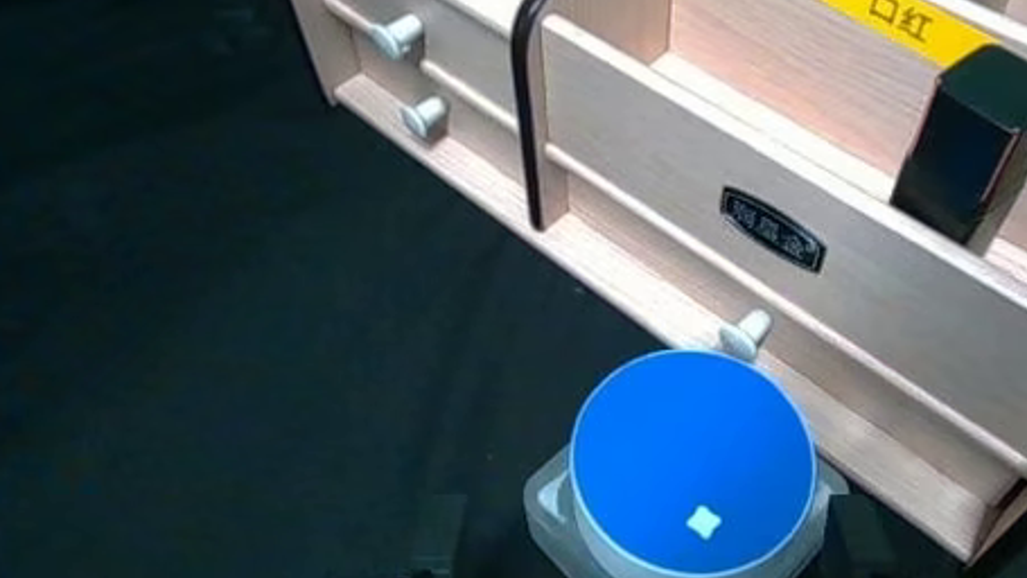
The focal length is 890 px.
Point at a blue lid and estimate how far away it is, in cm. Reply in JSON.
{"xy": [694, 461], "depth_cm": 19.4}
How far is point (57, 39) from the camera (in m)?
0.37
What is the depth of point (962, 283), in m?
0.18
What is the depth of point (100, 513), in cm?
24.3
